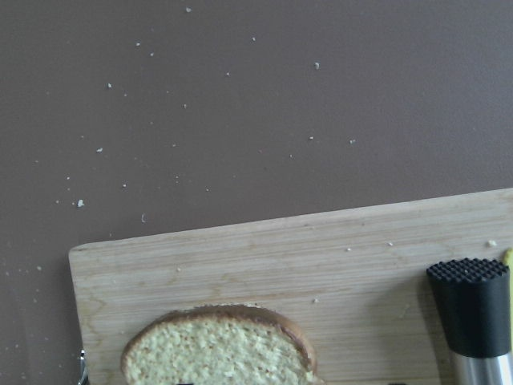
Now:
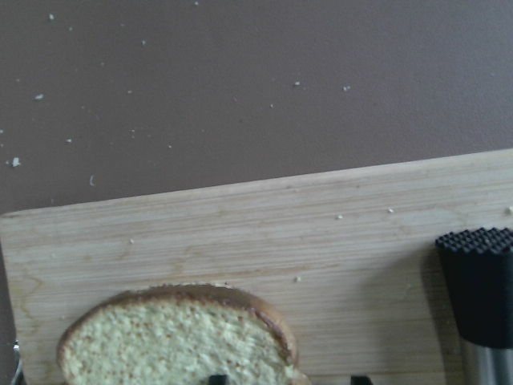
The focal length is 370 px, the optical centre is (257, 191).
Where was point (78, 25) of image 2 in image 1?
[132, 92]
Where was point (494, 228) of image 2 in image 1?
[475, 259]
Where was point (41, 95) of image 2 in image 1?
[101, 149]
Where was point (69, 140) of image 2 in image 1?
[124, 185]
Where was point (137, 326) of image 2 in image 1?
[185, 339]
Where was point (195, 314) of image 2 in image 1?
[233, 329]
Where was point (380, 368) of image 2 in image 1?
[385, 375]
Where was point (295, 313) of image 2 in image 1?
[313, 328]
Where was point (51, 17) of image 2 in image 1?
[109, 85]
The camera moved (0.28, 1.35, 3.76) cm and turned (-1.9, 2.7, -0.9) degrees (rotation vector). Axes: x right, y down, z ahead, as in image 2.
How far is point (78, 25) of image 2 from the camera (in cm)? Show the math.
Match in image 1: (132, 92)
Lens distortion: small
Without the rotation = (132, 92) rotated by (1.9, -2.7, 0.9) degrees = (113, 75)
Shift in y = 75 - 25 = 50 px
Pixels from centre = 75 - 191 = -116 px
Depth = (focal length · move down - pixels from centre · move ahead) / shift = (370 · 1.35 - (-116) · 3.76) / 50 = (499.5 - (-436.16)) / 50 = 935.66 / 50 = 18.7 cm
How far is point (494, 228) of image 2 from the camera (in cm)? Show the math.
Match in image 1: (475, 259)
Lens distortion: small
Without the rotation = (475, 259) rotated by (1.9, -2.7, 0.9) degrees = (450, 248)
Shift in x = 450 - 494 = -44 px
Pixels from centre = 450 - 257 = 193 px
Depth = (focal length · move right - pixels from centre · move ahead) / shift = (370 · 0.28 - 193 · 3.76) / (-44) = (103.6 - 725.68) / (-44) = -622.08 / (-44) = 14.1 cm
